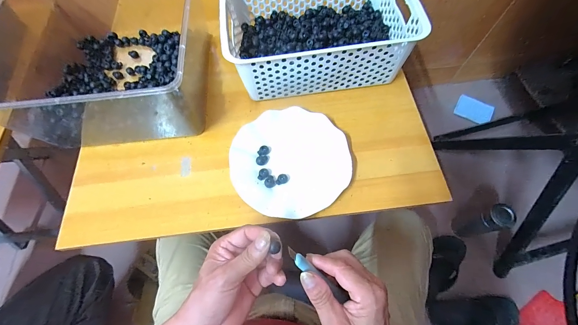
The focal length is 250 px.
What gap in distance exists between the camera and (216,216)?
0.39 meters

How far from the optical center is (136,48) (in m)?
0.54

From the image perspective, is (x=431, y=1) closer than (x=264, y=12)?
No

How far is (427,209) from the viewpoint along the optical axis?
854 millimetres

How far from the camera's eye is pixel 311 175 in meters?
0.40

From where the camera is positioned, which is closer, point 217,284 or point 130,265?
point 217,284

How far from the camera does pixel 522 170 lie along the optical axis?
0.87 m

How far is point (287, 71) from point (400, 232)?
38.7 centimetres

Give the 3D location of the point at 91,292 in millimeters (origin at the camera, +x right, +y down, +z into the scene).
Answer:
(-447, 295, 581)

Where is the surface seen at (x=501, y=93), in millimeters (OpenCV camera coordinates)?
(858, -279, 1022)

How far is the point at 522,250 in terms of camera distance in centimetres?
67.0

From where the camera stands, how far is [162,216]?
0.39m

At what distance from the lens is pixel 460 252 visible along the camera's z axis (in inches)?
30.89

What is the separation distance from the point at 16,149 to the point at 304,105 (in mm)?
762

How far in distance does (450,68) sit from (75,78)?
1.13m

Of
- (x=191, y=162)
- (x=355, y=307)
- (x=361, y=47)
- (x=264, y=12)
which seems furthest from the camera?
(x=264, y=12)

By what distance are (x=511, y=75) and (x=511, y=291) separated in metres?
0.80

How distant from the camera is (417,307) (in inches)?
17.46

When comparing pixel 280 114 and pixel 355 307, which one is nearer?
pixel 355 307

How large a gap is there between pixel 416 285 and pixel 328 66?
1.368ft

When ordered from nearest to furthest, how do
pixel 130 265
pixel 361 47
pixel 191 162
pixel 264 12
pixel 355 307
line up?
pixel 355 307, pixel 361 47, pixel 191 162, pixel 264 12, pixel 130 265

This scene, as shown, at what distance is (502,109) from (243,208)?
3.697 ft

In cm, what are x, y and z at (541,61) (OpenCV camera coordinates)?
(89.6, -36.0, 89.6)
